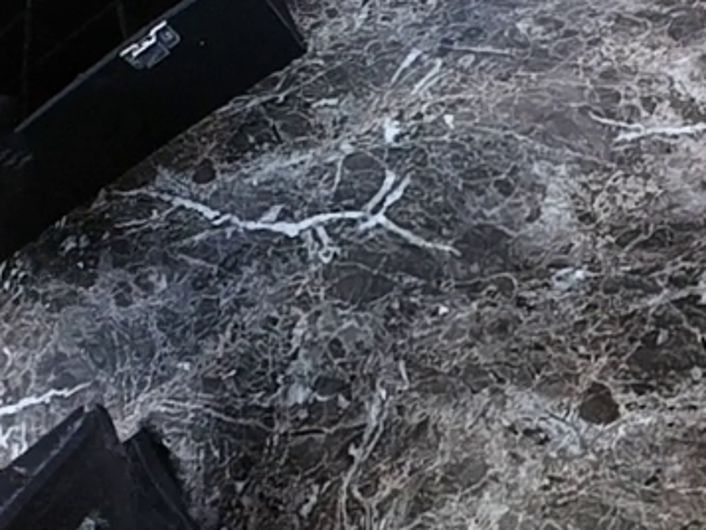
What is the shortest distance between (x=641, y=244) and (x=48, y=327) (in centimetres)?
34.2

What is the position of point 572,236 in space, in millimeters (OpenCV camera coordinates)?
(94, -12, 280)

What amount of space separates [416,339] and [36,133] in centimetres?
24.5

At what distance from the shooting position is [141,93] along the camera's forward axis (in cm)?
36.5

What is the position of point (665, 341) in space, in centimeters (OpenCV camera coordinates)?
(12.4, 3.2, 24.9)

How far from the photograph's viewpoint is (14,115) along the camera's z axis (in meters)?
0.406

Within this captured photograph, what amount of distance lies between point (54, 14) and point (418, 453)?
0.387m

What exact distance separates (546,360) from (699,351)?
0.063 meters

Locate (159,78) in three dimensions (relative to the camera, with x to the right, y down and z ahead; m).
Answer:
(-0.111, -0.103, 0.361)

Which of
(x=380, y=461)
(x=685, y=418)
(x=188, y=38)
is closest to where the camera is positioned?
(x=685, y=418)

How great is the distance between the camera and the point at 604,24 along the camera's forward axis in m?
0.308

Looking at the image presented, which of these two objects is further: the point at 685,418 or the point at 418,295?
the point at 418,295

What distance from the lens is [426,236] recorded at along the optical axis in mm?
309

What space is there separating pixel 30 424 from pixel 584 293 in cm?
32.4

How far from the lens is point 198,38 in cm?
34.7

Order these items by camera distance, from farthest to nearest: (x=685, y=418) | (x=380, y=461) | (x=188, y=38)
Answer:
(x=188, y=38) > (x=380, y=461) > (x=685, y=418)

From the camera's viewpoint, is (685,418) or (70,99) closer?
(685,418)

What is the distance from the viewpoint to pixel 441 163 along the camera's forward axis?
0.319 metres

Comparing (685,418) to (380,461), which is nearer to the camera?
(685,418)

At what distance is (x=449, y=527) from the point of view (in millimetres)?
262

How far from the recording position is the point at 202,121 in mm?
400

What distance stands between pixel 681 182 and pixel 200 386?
24.8 centimetres

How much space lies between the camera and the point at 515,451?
10.25 inches
